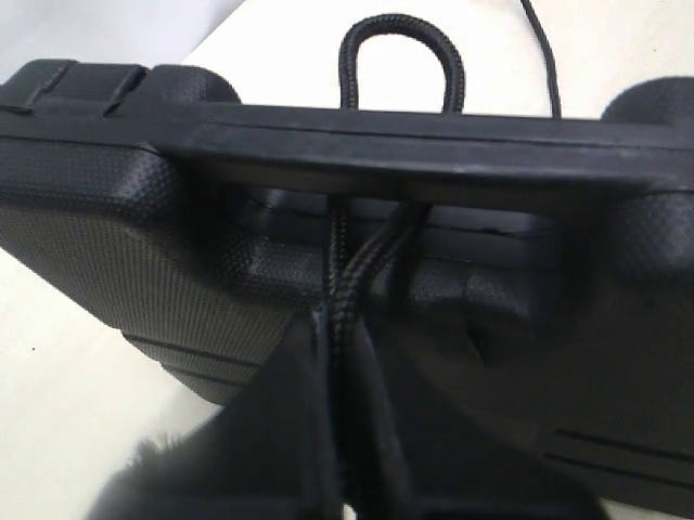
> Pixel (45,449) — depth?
0.329 meters
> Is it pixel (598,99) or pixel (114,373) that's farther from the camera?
Pixel (598,99)
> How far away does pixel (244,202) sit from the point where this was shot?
0.169 meters
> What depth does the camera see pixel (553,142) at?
0.111 meters
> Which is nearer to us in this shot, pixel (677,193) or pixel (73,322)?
Pixel (677,193)
